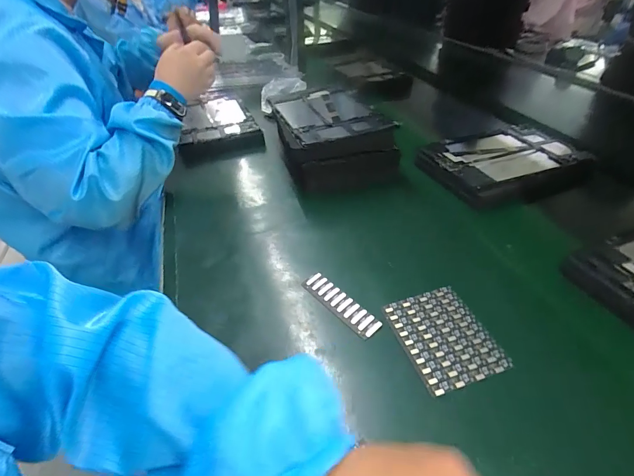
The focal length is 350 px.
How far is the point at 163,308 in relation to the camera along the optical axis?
0.279m

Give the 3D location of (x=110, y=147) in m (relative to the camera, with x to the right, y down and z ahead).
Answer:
(-0.280, -0.123, 0.472)

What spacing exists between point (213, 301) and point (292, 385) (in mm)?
205

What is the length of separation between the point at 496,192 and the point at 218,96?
62.9 cm

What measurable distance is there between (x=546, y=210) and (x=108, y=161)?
2.169 feet

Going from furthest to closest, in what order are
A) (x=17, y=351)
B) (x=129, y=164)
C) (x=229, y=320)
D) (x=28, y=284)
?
(x=129, y=164)
(x=229, y=320)
(x=28, y=284)
(x=17, y=351)

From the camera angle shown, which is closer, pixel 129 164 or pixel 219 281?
pixel 219 281

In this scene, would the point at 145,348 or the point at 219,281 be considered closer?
the point at 145,348

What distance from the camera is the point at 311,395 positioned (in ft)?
0.664

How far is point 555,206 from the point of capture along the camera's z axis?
1.849ft

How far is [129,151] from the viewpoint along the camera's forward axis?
1.566ft

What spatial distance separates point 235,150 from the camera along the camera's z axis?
649mm

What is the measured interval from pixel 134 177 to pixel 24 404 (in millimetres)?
323

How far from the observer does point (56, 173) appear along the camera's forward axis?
1.512 feet

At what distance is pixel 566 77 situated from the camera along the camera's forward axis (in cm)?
100.4

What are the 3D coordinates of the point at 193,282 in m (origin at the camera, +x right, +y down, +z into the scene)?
(-0.145, 0.052, 0.407)

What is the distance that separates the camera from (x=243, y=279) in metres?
0.400

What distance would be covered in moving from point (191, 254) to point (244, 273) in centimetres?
8.0

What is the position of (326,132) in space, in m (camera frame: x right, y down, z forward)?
(0.013, -0.152, 0.501)

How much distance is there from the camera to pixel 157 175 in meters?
0.509

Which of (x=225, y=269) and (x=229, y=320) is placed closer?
(x=229, y=320)

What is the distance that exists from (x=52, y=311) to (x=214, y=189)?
1.221 ft

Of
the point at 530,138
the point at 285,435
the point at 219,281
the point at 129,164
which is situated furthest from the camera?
the point at 530,138
